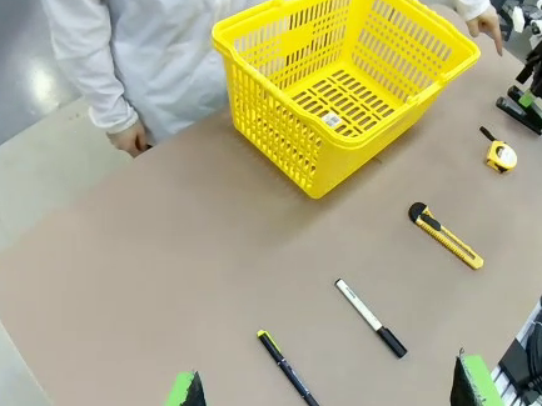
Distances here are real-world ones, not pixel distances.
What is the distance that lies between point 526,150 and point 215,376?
2.366 feet

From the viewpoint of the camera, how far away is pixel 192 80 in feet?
2.642

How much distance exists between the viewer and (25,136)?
69.32 inches

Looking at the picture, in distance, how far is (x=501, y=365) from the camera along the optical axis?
71.6 cm

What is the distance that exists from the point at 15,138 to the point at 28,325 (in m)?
1.529

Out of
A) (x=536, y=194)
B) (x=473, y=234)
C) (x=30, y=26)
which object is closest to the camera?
(x=473, y=234)

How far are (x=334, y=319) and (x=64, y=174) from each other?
4.764 feet

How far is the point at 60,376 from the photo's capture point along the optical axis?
1.632 feet

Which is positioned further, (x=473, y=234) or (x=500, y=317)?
(x=473, y=234)

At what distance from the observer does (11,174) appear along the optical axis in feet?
5.427

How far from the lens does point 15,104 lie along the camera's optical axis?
1.852 meters

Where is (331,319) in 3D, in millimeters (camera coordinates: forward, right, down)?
(583, 79, 154)

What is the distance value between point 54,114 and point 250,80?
1.597m

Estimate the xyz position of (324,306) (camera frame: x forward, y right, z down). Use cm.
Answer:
(59.1, 7.1, 13.8)

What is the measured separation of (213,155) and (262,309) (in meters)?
0.253

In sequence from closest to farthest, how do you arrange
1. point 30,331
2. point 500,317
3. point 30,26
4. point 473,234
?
point 30,331, point 500,317, point 473,234, point 30,26

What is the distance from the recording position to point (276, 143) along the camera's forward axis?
0.626 meters

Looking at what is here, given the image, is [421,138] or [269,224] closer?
[269,224]

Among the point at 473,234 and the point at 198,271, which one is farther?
the point at 473,234

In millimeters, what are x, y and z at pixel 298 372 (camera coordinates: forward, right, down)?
(541, 33, 213)

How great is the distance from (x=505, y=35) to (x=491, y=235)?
2.624 meters

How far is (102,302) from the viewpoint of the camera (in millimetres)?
555

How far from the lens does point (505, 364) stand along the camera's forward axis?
2.340ft
